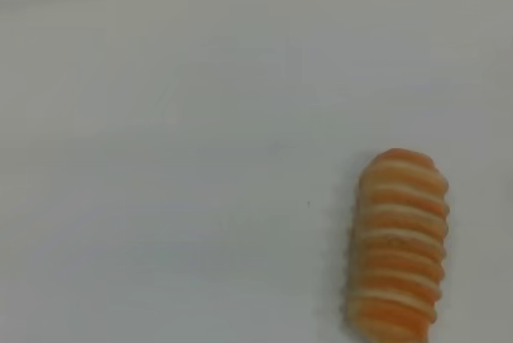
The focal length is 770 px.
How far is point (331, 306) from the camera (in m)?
0.532
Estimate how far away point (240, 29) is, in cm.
63.0
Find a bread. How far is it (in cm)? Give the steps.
Location: (402, 209)
Edge pixels: (351, 246), (444, 254)
Span in pixels = sqrt((444 - 351)**2 + (254 - 246)**2) = 93 px
Physical span ~ 6.2 cm
Depth = focal length * physical span / span in pixels = 770 * 6.2 / 93 = 51.3 cm
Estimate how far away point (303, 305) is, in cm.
53.1
